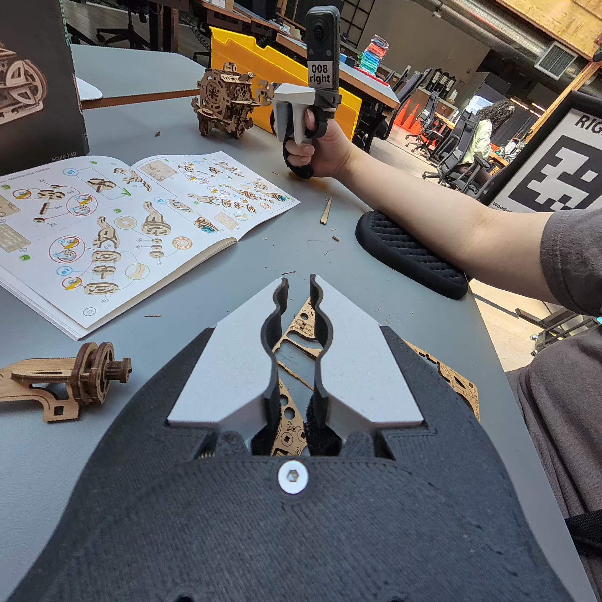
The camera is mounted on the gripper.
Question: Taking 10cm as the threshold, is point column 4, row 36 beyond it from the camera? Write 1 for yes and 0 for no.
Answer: 1

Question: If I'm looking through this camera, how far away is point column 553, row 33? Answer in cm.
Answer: 484.7cm

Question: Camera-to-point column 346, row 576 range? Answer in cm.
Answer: 3.9cm

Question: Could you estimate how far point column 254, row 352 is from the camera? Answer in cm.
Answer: 8.4cm

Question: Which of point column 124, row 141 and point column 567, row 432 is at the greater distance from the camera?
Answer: Point column 124, row 141

